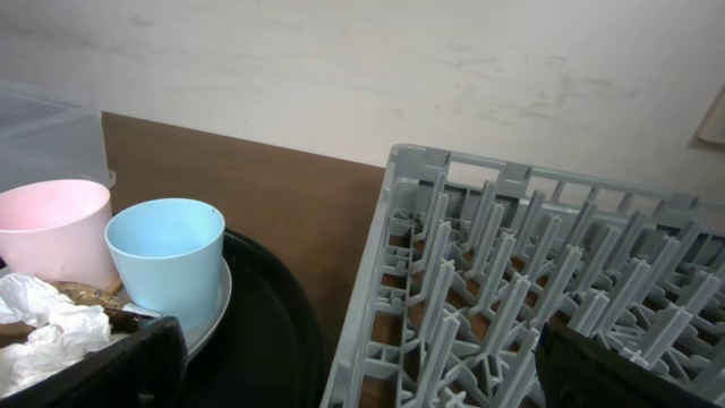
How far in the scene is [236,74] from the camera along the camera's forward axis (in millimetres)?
620

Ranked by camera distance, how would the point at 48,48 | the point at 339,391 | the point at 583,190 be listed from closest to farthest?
the point at 339,391
the point at 583,190
the point at 48,48

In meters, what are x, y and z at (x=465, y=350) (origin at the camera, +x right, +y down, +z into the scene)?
(0.085, 0.119, 0.296)

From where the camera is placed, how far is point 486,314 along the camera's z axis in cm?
34.1

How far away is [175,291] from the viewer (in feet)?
0.818

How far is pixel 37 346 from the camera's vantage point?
0.208 meters

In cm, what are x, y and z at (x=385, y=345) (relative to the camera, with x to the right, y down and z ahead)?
(2.1, 11.1, 28.8)

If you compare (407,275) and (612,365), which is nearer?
(612,365)

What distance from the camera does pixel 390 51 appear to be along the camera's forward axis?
549mm

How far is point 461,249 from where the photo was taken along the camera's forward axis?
43.3 centimetres

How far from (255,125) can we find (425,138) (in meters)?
0.300

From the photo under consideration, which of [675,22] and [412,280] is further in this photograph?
[675,22]

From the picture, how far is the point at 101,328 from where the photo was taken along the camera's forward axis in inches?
8.87

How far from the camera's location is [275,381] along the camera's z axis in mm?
261

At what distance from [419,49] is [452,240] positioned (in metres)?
0.287

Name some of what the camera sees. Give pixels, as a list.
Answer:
- pink cup (51, 226)
- light-blue cup (168, 249)

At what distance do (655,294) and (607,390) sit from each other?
39.4cm

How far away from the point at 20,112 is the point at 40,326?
15.89 inches
